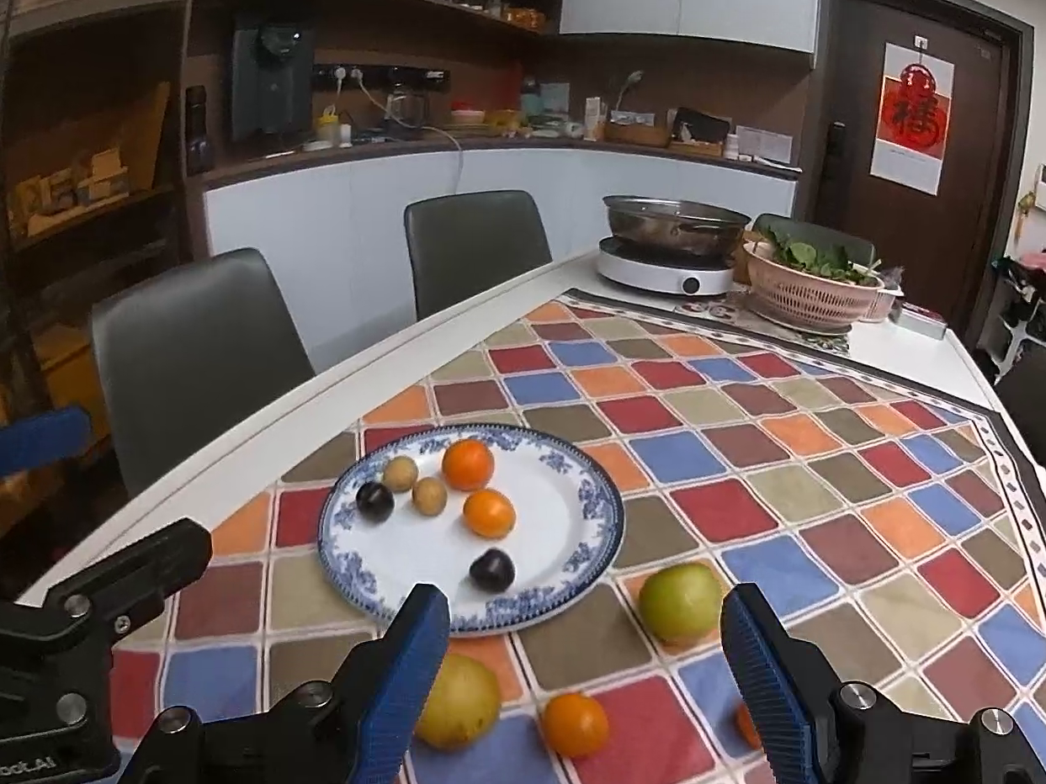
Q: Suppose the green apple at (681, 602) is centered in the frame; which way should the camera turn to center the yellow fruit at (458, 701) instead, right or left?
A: left
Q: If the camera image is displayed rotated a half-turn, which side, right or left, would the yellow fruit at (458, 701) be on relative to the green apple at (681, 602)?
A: right
